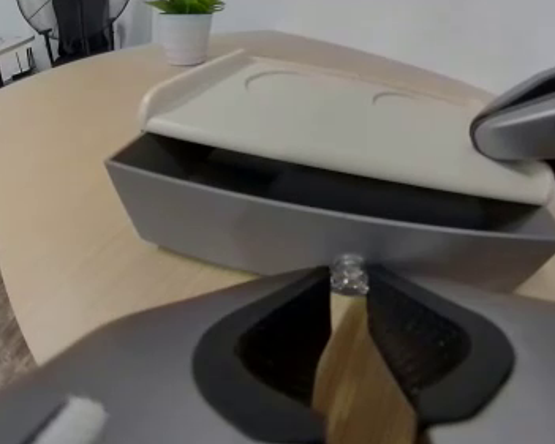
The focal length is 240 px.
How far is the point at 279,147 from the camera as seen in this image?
0.106m

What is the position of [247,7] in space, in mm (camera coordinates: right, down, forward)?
(-202, -970, 840)

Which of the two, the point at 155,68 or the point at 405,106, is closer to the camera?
the point at 405,106

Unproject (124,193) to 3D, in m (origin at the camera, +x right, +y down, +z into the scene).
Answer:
(-0.087, -0.012, 0.131)

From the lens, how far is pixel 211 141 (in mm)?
112

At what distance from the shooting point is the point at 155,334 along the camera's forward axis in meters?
0.060

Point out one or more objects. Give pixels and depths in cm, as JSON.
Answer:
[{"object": "lid", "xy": [337, 117], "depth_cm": 12.7}]

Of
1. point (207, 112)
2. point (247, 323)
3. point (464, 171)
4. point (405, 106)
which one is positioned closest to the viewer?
point (247, 323)

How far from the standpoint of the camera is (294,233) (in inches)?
4.41

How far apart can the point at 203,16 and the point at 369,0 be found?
0.643 metres

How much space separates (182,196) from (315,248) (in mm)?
68

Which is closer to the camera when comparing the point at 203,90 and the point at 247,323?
the point at 247,323

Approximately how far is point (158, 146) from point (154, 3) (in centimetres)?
43.7

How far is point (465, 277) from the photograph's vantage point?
103mm

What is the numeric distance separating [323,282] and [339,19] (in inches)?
38.48

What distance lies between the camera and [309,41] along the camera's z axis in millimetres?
688

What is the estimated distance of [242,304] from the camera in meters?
0.077

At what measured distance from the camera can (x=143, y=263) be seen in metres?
0.149
